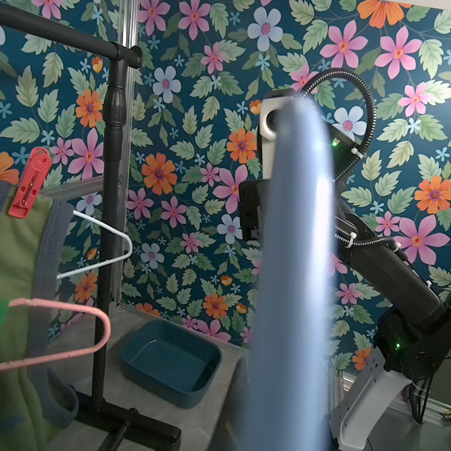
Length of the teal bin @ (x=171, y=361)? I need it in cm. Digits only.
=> 24.7
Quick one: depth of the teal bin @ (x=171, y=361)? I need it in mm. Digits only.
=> 792
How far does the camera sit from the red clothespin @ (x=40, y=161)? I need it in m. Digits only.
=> 0.227
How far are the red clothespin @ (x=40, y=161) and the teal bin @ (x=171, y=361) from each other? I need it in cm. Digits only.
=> 71.5
